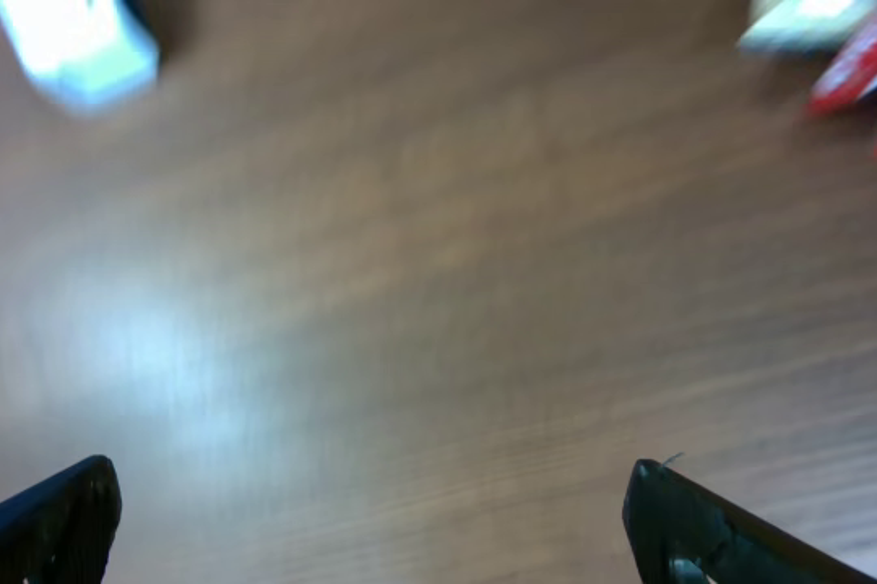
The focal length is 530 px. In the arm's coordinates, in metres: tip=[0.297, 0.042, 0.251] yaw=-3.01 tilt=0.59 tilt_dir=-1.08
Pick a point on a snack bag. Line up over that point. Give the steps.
Snack bag: pixel (861, 70)
Going straight down, the gripper lands at: (463, 389)
Gap right in the image ≈ 0.219 m
Gap up in the image ≈ 0.179 m
Image right, in the arm's axes = (cos(yaw), sin(yaw)) = (cos(-3.01), sin(-3.01)) = (-0.991, -0.131)
Image up, in the arm's axes = (-sin(yaw), cos(yaw)) = (0.131, -0.991)
Move = gap right * image right + gap up * image up = 0.219 * (-0.991, -0.131) + 0.179 * (0.131, -0.991) = (-0.194, -0.206) m
Goal = tip + move = (0.297, 0.042) + (-0.194, -0.206) = (0.103, -0.164) m
Distance to move = sqrt((-0.194)^2 + (-0.206)^2) = 0.283 m
Lined up before the move (within 0.02 m)? 0.283 >= 0.02, so no
